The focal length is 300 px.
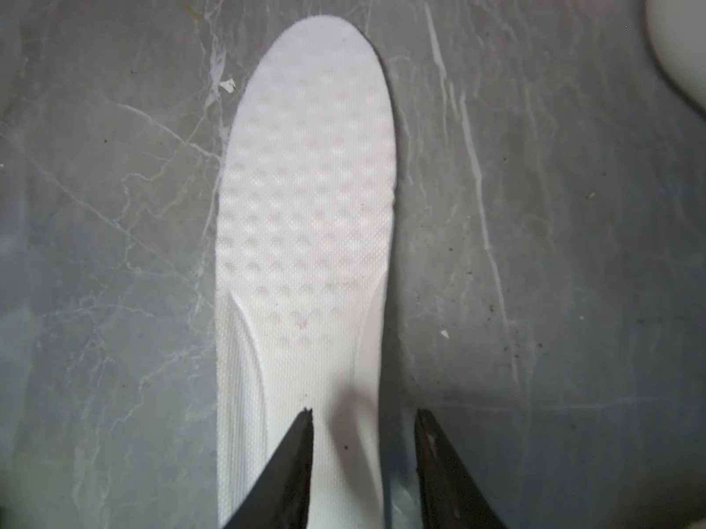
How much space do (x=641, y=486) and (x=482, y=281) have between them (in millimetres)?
79

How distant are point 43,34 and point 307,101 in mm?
156

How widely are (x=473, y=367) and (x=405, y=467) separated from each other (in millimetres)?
43

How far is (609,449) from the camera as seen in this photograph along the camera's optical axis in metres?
0.098

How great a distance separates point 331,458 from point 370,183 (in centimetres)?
9.7

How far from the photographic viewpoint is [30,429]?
14.0 cm

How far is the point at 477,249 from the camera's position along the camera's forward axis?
11.1cm

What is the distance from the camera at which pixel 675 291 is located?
0.320 ft

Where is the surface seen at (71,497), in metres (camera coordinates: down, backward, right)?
(0.093, -0.133, -0.120)

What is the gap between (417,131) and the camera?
0.390ft

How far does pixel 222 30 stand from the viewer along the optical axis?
0.140 meters

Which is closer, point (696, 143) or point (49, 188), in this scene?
point (696, 143)

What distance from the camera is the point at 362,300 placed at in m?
0.114

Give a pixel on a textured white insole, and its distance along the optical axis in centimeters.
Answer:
(307, 206), 12.0 centimeters

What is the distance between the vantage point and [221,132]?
0.135 meters

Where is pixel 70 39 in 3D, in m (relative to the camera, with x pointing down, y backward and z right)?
(-0.108, -0.156, -0.145)
